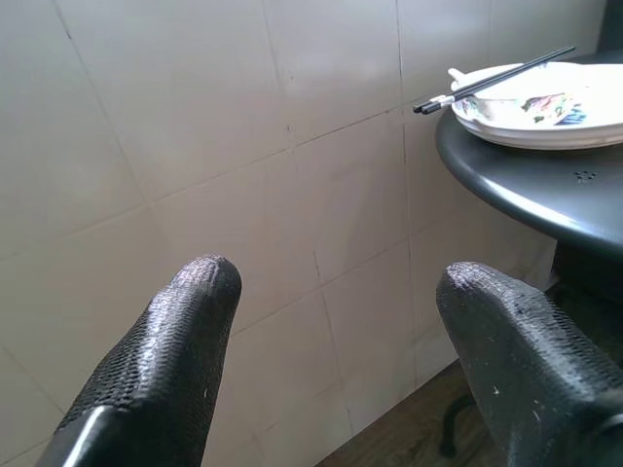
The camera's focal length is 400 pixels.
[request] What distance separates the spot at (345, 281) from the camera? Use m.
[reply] About 0.71 m.
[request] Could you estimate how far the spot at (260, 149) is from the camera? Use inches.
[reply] About 20 in.
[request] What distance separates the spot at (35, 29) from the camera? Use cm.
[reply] About 35 cm.
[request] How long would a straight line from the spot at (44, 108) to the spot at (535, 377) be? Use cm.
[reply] About 45 cm.
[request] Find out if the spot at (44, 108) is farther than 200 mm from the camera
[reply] Yes.
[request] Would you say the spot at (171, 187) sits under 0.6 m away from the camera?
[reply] Yes.
